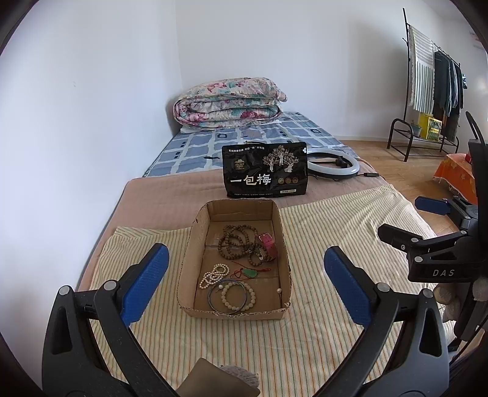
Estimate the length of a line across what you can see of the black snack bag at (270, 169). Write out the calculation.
Actual size ≈ 23.4 cm
Opposite edges: (223, 171), (306, 168)
Size in pixels = √((306 - 223)² + (171 - 168)²) = 83 px
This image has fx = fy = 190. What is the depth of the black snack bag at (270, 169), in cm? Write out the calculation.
Distance = focal length × actual size / size in pixels = 190 × 23.4 / 83 = 53.6 cm
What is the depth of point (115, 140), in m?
0.553
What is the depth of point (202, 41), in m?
1.212
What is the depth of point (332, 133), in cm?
179.5
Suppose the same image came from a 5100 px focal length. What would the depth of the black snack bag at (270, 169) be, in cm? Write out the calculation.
Distance = focal length × actual size / size in pixels = 5100 × 23.4 / 83 = 1437.8 cm
